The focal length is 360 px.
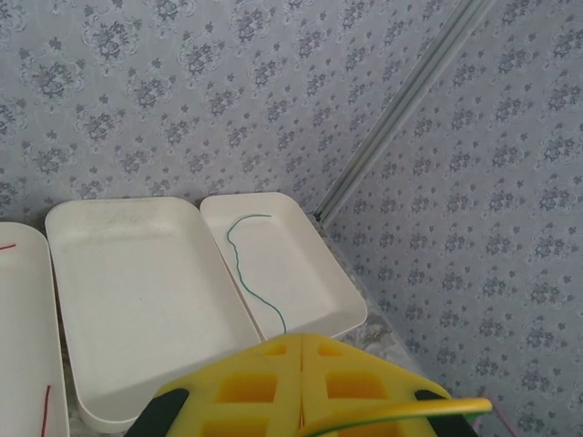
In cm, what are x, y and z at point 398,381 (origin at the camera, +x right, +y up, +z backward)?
(1.9, -3.0, -6.6)

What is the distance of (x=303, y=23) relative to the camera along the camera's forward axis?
0.55 m

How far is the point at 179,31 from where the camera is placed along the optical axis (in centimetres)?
46.7

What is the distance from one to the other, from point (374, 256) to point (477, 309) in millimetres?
275

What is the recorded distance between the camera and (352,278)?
0.93 metres

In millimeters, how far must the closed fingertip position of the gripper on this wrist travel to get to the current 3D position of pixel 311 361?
20

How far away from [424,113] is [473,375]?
1.902 feet

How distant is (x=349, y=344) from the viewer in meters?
0.74

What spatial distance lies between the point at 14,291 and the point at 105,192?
0.20 meters

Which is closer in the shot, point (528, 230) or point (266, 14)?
point (266, 14)

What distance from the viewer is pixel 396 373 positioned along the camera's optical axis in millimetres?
69

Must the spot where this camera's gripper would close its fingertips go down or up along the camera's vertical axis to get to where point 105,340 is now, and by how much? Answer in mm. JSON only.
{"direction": "down", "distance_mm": 146}

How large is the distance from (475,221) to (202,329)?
57.3 cm

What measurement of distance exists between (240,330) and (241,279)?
0.14 meters

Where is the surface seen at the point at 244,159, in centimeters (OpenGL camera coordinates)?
(-10.3, 11.9, -71.9)

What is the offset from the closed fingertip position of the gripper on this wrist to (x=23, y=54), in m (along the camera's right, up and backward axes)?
(-0.309, 0.221, -0.307)

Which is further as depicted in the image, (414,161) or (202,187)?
(414,161)

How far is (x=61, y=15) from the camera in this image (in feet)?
1.28

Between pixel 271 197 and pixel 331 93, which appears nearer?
pixel 331 93

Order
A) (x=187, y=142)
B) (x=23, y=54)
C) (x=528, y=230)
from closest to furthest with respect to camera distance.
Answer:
(x=23, y=54)
(x=187, y=142)
(x=528, y=230)

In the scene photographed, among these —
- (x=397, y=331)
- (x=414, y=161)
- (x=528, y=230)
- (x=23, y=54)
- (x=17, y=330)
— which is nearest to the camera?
(x=23, y=54)

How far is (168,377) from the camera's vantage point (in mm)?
535

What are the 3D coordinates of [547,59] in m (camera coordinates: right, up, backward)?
(0.437, 0.277, -0.613)

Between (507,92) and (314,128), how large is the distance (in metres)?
0.37

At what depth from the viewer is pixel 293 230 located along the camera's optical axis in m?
0.87

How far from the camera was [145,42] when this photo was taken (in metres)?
0.46

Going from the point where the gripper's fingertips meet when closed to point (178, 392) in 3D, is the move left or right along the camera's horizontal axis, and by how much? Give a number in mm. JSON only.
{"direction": "left", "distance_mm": 22}
